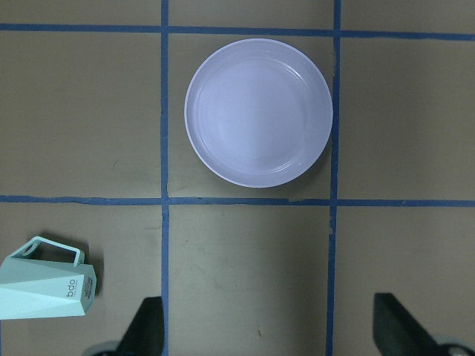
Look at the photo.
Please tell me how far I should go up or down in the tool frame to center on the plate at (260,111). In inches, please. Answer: The gripper should go 4.6in up.
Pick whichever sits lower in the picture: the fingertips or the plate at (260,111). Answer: In the picture, the fingertips appear lower than the plate at (260,111).
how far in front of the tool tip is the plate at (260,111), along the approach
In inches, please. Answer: The plate at (260,111): 13.5in.
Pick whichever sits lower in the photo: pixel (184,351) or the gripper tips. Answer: Pixel (184,351) is lower in the photo.
